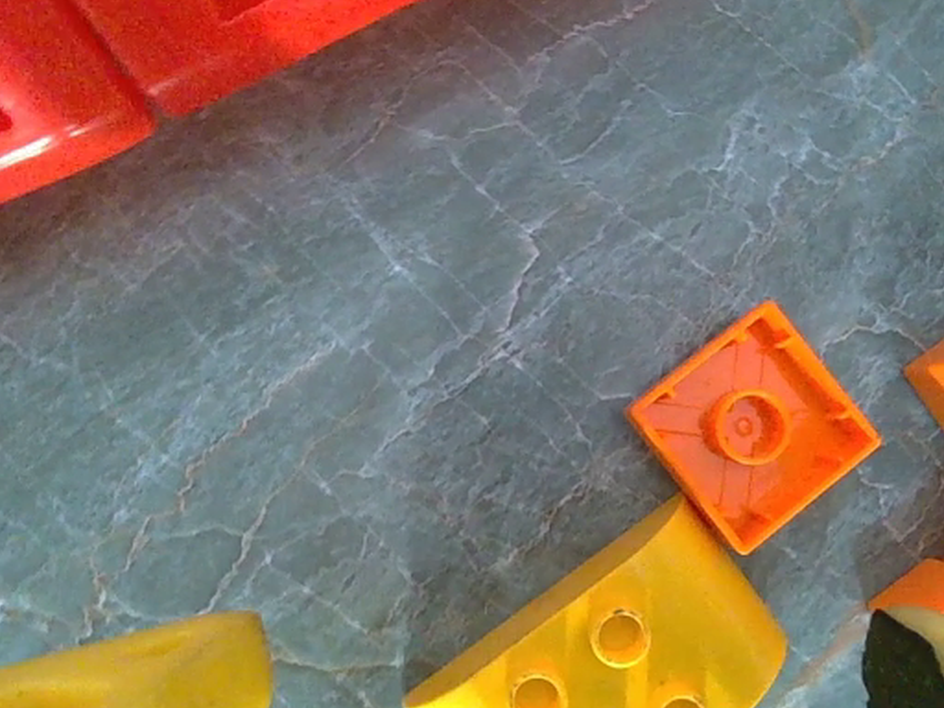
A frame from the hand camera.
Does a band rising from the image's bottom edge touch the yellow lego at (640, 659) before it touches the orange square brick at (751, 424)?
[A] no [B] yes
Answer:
B
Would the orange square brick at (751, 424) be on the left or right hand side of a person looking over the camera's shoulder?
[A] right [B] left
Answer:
A
